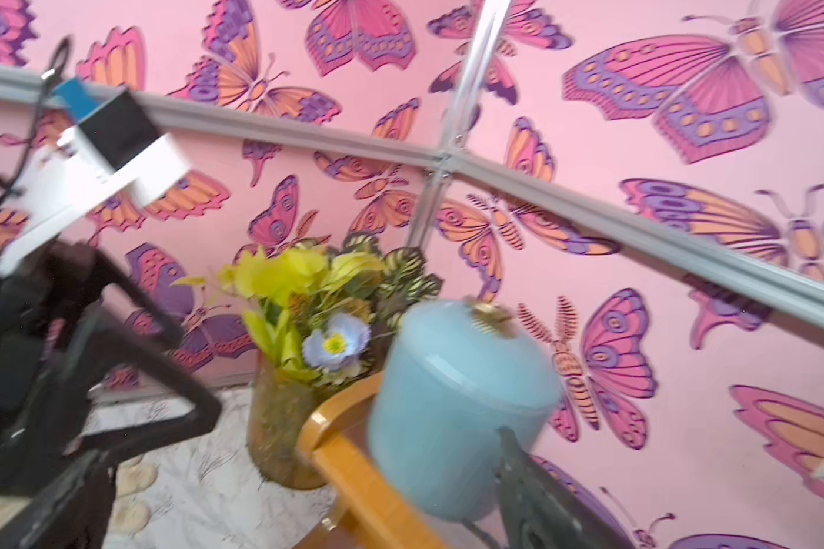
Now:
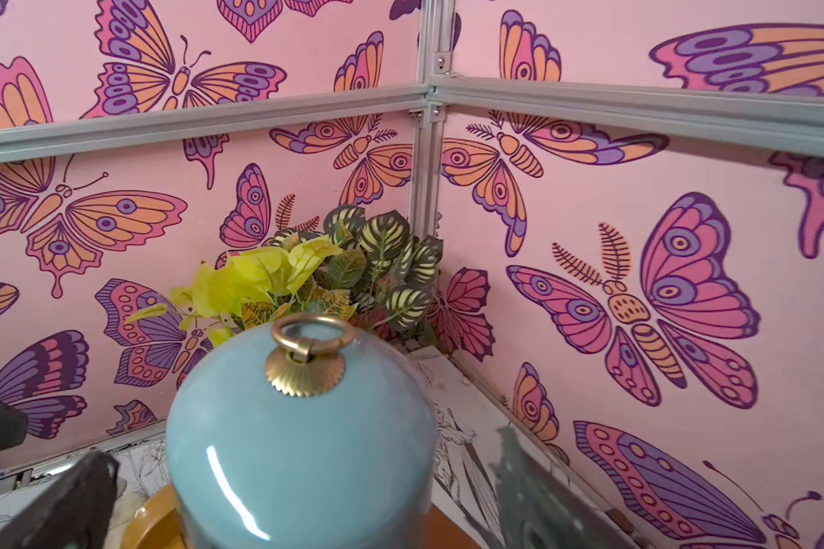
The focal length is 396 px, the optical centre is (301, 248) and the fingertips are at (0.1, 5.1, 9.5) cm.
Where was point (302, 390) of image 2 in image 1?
[498, 334]
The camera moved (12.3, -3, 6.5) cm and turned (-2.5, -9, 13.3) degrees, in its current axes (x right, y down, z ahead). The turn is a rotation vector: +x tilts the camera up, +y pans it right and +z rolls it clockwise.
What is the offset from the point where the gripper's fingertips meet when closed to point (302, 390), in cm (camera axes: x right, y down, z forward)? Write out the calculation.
Match in image 1: (498, 334)
Lens distortion: small
Without the rotation = (498, 334) rotated by (2.5, 9, -13.3) degrees = (595, 264)
Shift in x = 595 - 302 = 293 px
Pixels from centre = 595 - 301 = 294 px
Depth = (focal length · move right - pixels from centre · move ahead) / shift = (396 · 12.3 - 294 · 6.5) / 293 = (4870.8 - 1911) / 293 = 2959.8 / 293 = 10.1 cm
Right of the camera ≈ 0.0 cm
Down from the camera ≈ 3.4 cm
From the fingertips = (right, down, depth) - fingertips = (0.0, 3.4, 10.1) - (0.1, 5.1, 9.5) = (-0.1, -1.7, 0.6) cm
If I closed now, would that point be between the fingertips? maybe
